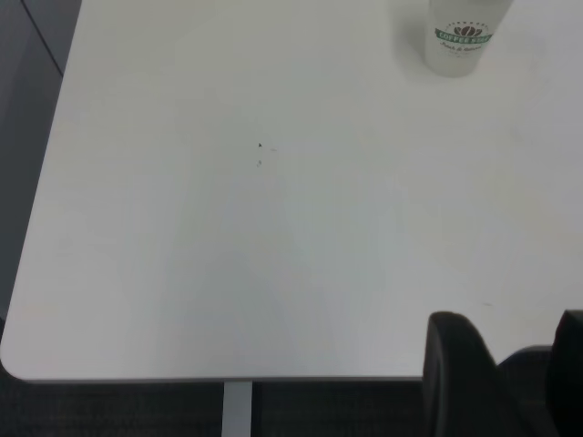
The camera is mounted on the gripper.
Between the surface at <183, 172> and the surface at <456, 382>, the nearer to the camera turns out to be the surface at <456, 382>.
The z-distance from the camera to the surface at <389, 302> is 488 mm.
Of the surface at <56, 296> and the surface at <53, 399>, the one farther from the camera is the surface at <53, 399>.
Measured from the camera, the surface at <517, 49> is 611 mm away.
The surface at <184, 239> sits 516 mm from the camera.
